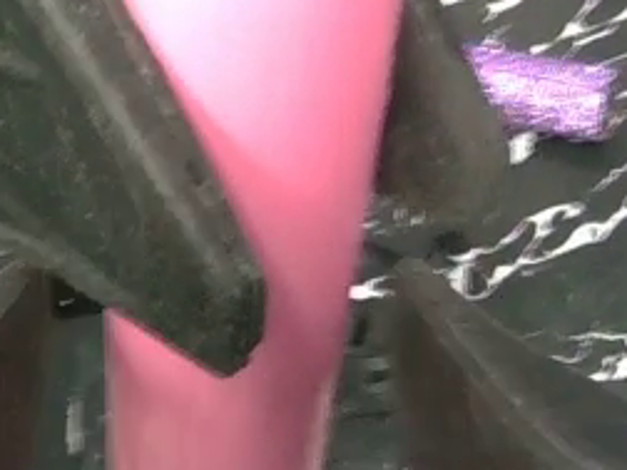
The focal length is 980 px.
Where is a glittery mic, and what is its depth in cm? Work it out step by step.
Pixel: (548, 95)
Edges: (531, 129), (545, 58)
Size in the image = sqrt((545 - 531)^2 + (129 - 58)^2) = 72 px
Physical size ≈ 3.6 cm
Depth = focal length * physical size / size in the image = 980 * 3.6 / 72 = 49.0 cm
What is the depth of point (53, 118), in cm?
10.4
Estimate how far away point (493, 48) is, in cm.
50.5
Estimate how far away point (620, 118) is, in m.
0.491
